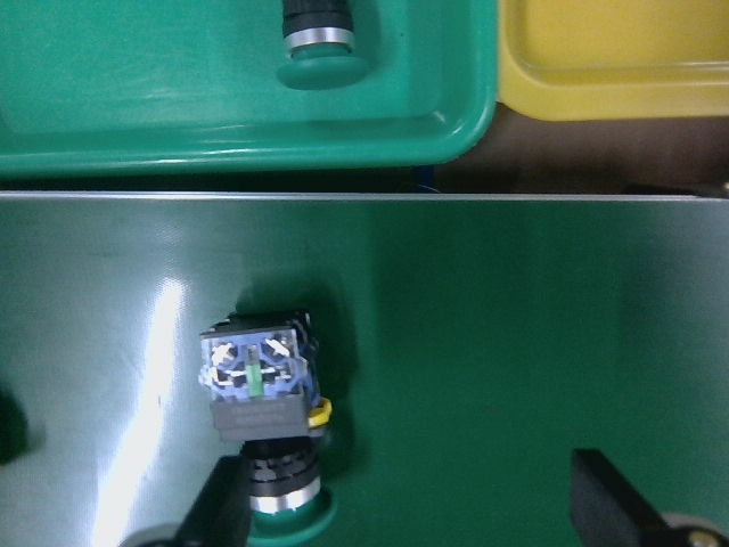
### Under 100 mm from the camera, the surface at 2,247? (yes/no)
No

### Is the surface at 679,332 nearer to the point the photo was taken from than the surface at 129,109? (yes/no)
Yes

### nearer the camera? the surface at 608,234 or the surface at 58,181
The surface at 608,234

### Estimate depth: the surface at 558,74.
Around 232 mm

### Give the depth of the surface at 146,403 relative to the camera.
Around 216 mm

